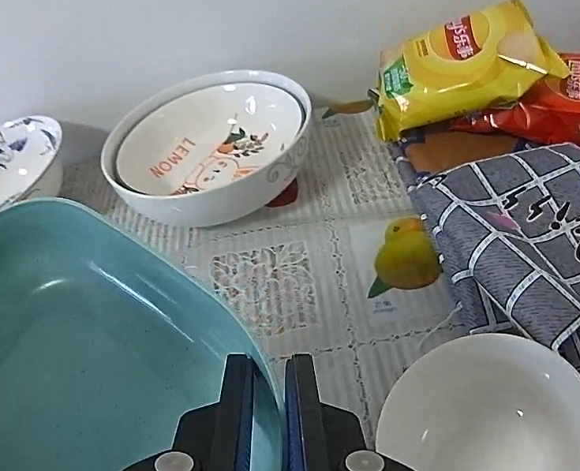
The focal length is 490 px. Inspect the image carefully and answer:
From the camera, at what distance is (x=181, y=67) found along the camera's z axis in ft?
1.622

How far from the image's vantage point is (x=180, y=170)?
472 mm

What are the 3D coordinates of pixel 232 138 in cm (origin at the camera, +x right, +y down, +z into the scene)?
(-5.9, -10.0, 49.0)

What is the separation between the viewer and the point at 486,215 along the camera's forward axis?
1.043ft

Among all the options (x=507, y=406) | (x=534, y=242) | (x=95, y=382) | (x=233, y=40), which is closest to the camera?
(x=95, y=382)

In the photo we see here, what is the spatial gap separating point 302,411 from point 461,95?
1.219ft

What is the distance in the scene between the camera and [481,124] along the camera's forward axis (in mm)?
429

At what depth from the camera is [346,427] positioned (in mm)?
90

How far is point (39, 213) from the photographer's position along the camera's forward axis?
0.144m

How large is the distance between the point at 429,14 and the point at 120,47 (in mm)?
336

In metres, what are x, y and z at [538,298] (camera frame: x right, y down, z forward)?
(0.141, 0.035, 0.249)

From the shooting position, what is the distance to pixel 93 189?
501 mm

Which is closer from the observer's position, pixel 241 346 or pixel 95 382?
pixel 241 346

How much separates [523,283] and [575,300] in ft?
0.110

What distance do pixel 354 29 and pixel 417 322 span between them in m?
0.324

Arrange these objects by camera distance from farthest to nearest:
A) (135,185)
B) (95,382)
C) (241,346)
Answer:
(135,185) > (95,382) > (241,346)

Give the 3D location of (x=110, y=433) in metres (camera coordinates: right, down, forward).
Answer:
(-0.056, 0.062, 0.136)

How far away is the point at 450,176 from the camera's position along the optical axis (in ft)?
1.164

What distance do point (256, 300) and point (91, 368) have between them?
0.725 ft

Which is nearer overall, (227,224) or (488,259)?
(488,259)

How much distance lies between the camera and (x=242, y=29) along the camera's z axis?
1.557 feet

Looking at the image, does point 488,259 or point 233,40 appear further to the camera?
point 233,40

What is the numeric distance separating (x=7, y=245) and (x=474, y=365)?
0.236m
